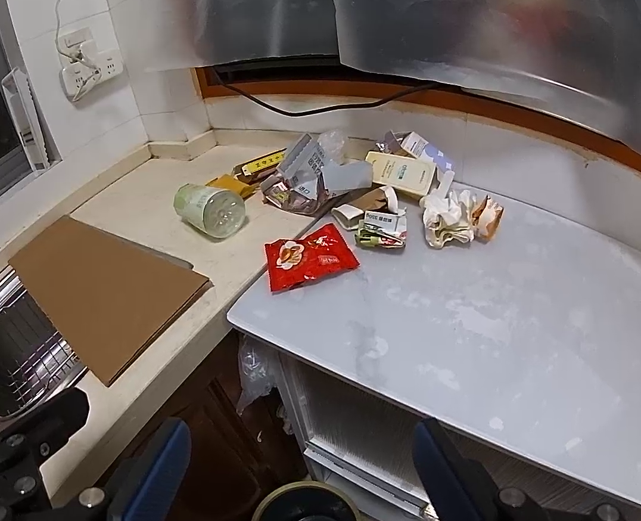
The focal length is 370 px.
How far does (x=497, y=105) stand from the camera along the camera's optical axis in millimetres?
437

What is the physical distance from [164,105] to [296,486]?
34.40 inches

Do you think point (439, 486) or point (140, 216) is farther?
point (140, 216)

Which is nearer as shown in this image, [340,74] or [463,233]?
[463,233]

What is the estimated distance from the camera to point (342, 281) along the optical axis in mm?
395

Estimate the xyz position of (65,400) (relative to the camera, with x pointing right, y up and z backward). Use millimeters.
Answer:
(-102, -51, -112)

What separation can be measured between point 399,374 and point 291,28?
0.505 m

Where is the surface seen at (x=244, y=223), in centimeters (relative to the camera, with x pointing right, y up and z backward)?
(-10.5, 5.3, -50.1)

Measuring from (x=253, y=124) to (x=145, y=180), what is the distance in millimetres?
256

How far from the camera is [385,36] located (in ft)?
1.268

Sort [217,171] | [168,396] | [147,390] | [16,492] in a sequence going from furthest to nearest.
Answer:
1. [217,171]
2. [168,396]
3. [147,390]
4. [16,492]

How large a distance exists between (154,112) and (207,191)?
0.441 meters

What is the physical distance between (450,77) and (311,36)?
0.221 meters

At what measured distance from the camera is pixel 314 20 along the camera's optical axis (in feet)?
1.510

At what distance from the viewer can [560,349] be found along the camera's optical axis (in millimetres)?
296

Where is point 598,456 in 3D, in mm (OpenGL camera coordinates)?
(239, -148, -207)

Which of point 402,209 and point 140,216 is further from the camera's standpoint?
point 140,216

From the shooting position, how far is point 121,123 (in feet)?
2.376

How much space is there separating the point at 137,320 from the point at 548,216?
0.568 m

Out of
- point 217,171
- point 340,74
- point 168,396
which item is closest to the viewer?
point 168,396

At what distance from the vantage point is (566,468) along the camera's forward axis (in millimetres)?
207

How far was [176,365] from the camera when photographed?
335mm

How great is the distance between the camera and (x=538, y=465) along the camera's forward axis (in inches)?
8.60
